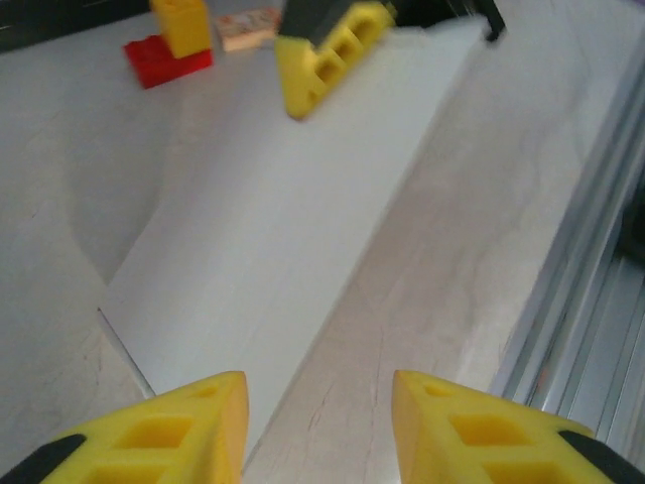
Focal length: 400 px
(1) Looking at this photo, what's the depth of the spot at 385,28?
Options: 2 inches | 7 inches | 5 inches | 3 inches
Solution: 7 inches
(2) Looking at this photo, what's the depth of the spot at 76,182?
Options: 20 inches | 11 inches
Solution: 11 inches
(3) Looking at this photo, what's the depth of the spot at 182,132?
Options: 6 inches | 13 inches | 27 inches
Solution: 13 inches
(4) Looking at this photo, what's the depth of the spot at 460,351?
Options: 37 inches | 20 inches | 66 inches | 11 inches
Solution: 11 inches
